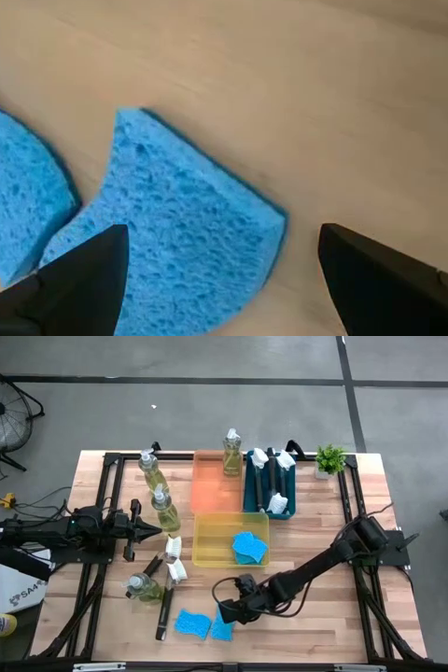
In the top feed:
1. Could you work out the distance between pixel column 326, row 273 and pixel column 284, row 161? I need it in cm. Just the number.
3.4
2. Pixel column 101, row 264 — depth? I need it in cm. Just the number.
7.9
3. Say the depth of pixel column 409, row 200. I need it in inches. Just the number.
4.1
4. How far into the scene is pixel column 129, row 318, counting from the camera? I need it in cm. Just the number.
14.0
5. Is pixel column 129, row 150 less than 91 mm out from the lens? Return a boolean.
false
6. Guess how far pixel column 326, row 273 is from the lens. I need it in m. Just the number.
0.103
